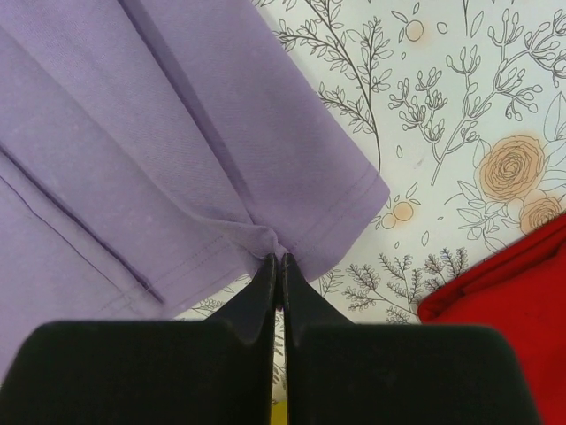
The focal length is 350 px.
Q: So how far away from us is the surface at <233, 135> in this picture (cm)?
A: approx. 17.7cm
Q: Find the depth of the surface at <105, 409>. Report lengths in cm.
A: approx. 2.9cm
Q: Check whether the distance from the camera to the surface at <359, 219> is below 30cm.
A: yes
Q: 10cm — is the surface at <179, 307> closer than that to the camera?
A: no
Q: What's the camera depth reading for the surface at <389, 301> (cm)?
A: approx. 22.5cm
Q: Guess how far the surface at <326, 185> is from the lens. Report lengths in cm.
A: approx. 18.6cm
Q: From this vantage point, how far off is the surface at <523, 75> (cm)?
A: approx. 17.8cm
